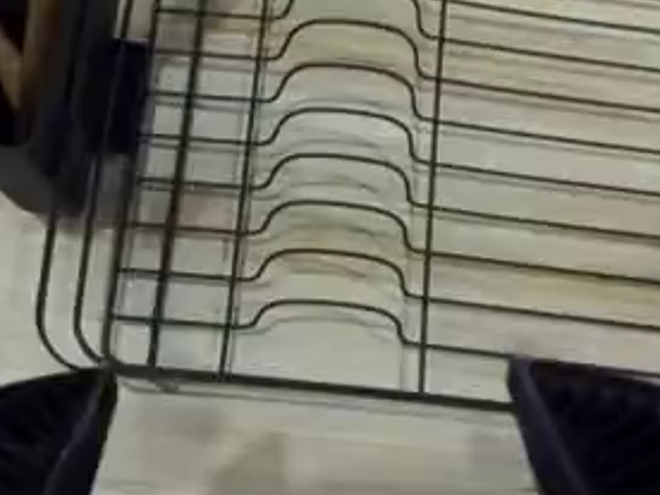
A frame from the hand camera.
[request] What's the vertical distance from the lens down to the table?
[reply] 19.2in
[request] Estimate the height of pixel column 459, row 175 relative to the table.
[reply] 0.0in
